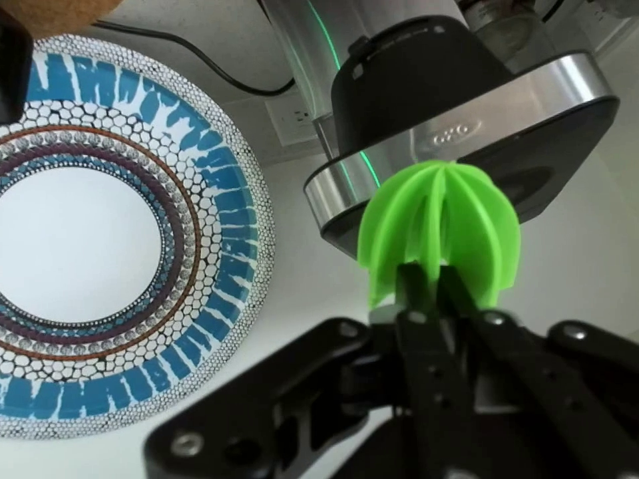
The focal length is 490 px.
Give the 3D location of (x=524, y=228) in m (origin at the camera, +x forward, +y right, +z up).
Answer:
(0.755, 0.321, 0.017)

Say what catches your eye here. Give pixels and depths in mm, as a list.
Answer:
- coffeemaker [466, 125]: 241 mm

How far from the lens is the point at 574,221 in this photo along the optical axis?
776 millimetres

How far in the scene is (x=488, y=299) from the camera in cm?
15.9

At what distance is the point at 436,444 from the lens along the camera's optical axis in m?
0.075

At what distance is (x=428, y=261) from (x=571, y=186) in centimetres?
74.7

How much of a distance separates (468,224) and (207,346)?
1.585ft

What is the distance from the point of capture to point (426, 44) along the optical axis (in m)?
0.291

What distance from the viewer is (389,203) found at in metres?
0.165

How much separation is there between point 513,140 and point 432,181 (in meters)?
0.099

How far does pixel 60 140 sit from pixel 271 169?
0.846 ft

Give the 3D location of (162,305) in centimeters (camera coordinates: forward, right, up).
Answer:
(56.8, -18.0, -7.6)

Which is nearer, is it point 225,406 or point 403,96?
point 225,406

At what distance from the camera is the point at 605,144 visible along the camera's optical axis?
82.7 centimetres

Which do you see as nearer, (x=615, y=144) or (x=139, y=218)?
(x=139, y=218)

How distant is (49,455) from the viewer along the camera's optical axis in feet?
1.823

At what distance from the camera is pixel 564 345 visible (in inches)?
4.48

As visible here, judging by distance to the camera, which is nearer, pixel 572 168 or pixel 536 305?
pixel 572 168
